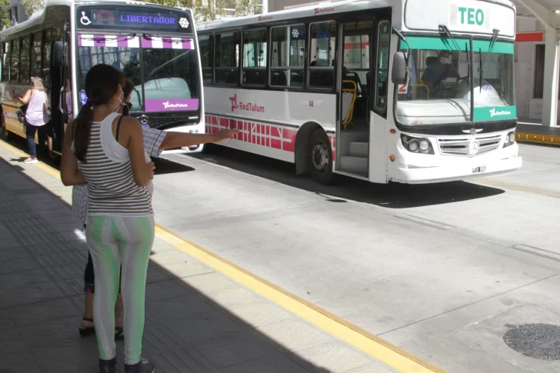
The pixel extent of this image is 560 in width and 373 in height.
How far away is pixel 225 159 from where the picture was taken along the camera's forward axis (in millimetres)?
14406

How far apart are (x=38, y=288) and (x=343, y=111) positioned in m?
6.11

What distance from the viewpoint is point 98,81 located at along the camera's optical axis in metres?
3.56

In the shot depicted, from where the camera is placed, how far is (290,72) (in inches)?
453

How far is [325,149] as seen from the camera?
10.7m

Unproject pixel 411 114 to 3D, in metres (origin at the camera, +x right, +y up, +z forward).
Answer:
(1.88, 1.03, 9.07)

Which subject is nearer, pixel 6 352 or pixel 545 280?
pixel 6 352

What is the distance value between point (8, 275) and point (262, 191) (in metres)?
5.12

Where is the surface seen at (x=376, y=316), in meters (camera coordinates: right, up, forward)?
(0.79, -1.06, 5.21)

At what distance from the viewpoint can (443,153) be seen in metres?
9.15

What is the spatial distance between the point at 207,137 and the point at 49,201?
6.32m

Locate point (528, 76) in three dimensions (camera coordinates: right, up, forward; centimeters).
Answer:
(959, 424, 2456)

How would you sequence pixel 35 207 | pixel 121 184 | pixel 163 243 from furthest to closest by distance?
1. pixel 35 207
2. pixel 163 243
3. pixel 121 184

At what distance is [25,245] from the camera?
6.97 metres

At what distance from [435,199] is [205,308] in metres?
5.61

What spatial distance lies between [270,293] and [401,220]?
134 inches

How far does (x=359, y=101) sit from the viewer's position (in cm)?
1066

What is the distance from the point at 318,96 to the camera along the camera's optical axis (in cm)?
1070

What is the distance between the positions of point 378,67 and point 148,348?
626 centimetres

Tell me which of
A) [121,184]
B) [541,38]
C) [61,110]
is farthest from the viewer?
[541,38]

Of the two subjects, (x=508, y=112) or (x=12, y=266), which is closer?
(x=12, y=266)

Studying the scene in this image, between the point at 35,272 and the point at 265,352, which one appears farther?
the point at 35,272

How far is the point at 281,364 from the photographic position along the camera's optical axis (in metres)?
4.13
